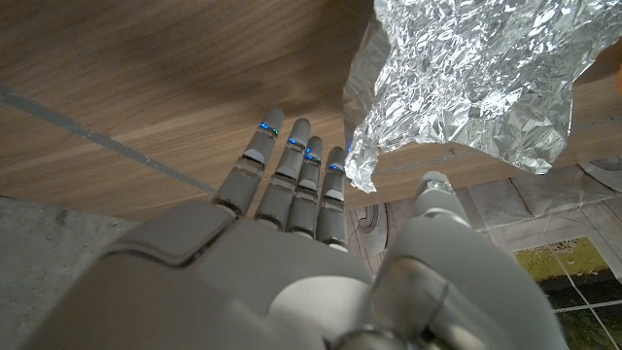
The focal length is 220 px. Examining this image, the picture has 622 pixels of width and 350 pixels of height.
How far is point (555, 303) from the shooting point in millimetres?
483

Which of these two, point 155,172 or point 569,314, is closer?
point 155,172

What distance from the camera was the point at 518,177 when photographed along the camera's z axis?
592 millimetres

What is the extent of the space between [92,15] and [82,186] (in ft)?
0.873

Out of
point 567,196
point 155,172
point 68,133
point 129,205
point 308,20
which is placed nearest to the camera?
point 308,20

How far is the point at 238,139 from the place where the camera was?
0.249 m

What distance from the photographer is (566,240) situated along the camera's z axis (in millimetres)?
514

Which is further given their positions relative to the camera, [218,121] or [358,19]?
[218,121]

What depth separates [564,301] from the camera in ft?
1.567

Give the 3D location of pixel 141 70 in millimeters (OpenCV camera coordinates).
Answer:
(-126, -75, 157)

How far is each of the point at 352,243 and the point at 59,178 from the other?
1.974 ft

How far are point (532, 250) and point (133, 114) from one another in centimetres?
80.2

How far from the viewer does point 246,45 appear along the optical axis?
0.495 feet

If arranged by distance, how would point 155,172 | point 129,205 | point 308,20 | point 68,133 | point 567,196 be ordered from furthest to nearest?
point 567,196 → point 129,205 → point 155,172 → point 68,133 → point 308,20

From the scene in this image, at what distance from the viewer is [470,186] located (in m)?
0.614

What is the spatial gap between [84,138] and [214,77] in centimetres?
15.4

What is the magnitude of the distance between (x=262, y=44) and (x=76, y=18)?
103 millimetres

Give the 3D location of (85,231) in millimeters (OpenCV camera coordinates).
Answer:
(-392, 78, 369)

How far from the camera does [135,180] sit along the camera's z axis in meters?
0.297

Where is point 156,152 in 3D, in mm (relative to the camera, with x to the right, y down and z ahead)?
(-181, -32, 248)

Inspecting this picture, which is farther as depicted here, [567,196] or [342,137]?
[567,196]

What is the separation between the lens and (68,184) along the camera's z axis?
0.280 meters

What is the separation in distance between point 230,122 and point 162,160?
0.382ft
